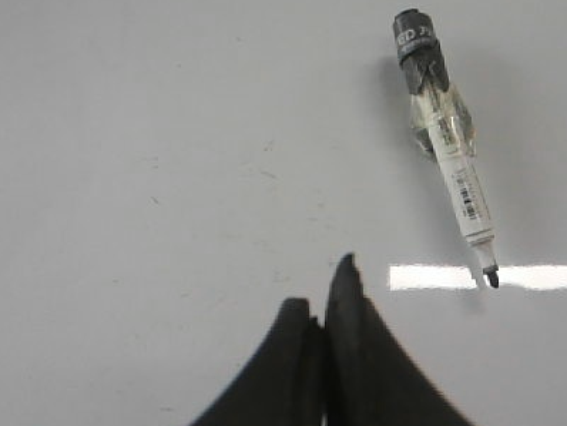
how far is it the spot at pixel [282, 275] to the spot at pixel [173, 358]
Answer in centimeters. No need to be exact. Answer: 6 cm.
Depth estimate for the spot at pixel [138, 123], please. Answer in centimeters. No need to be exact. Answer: 36 cm.
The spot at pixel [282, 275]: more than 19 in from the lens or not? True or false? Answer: False.
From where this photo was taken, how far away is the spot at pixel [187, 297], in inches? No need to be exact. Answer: 13 in.
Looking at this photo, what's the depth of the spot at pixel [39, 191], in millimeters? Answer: 358 mm.
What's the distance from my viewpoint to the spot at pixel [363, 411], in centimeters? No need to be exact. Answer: 8 cm.
